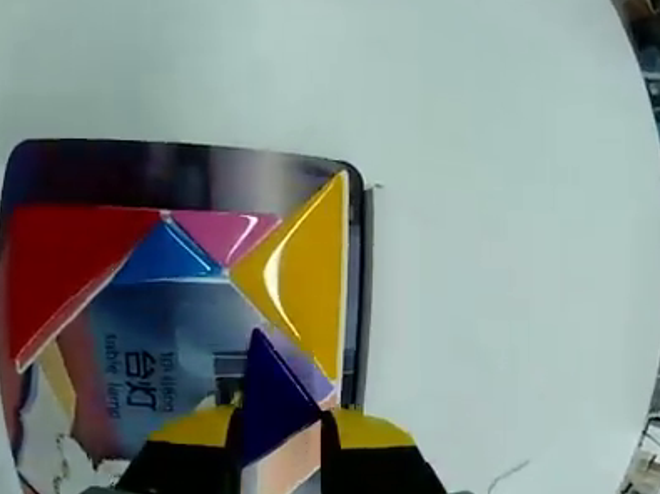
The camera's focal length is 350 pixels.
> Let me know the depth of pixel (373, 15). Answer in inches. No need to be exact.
7
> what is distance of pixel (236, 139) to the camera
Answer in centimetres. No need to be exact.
15
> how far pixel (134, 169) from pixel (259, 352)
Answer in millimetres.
84
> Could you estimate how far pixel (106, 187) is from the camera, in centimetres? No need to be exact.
11
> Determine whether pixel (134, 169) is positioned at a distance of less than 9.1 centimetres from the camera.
no
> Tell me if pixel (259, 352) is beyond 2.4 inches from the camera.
yes
